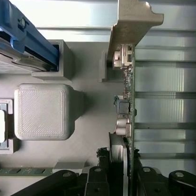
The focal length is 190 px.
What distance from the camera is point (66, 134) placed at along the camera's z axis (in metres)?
0.09

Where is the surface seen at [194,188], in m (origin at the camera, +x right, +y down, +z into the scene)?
(0.046, 0.043, 0.085)

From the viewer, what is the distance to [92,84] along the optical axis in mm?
233

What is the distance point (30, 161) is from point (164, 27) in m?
0.24

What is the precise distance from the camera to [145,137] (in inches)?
9.32

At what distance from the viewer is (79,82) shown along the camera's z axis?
23.4 centimetres

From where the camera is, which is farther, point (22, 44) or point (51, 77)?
point (51, 77)

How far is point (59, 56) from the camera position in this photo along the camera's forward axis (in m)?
0.20

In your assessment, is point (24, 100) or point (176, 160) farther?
point (176, 160)

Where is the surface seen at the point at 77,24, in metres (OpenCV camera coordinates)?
(-0.025, -0.092, 0.239)

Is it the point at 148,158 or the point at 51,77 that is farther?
the point at 148,158

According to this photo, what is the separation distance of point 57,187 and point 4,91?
182 millimetres

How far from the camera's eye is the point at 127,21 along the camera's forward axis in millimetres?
91

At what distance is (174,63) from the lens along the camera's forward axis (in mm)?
232

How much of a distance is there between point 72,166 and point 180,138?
0.14m

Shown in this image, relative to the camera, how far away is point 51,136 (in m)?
0.09

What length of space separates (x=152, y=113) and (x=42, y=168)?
0.15 meters
